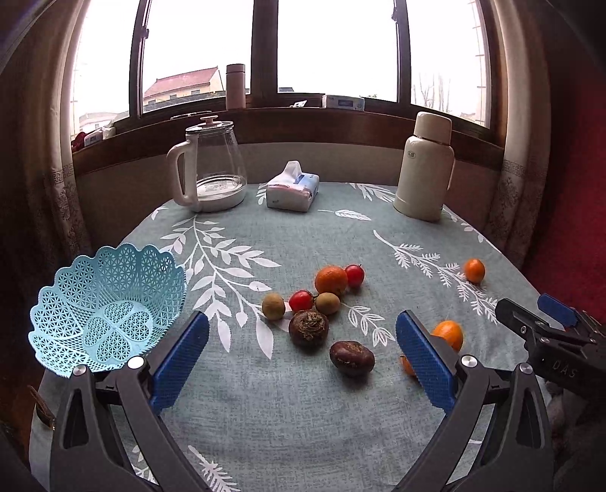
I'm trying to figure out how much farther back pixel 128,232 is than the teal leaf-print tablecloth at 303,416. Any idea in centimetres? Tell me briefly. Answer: Around 61.3 cm deeper.
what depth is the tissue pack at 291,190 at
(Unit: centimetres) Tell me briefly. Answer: I'd say 46.6 cm.
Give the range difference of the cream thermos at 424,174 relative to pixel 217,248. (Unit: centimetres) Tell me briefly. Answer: About 8.0 cm further away.
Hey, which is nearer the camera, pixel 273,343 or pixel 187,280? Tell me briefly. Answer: Pixel 273,343, by the look of it.
